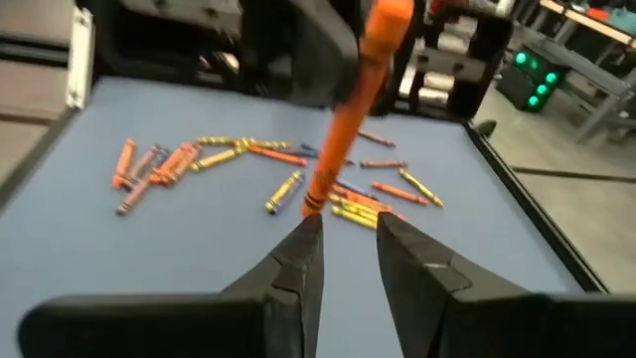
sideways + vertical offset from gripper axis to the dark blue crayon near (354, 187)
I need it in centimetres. 4.6 centimetres to the right and 13.1 centimetres down
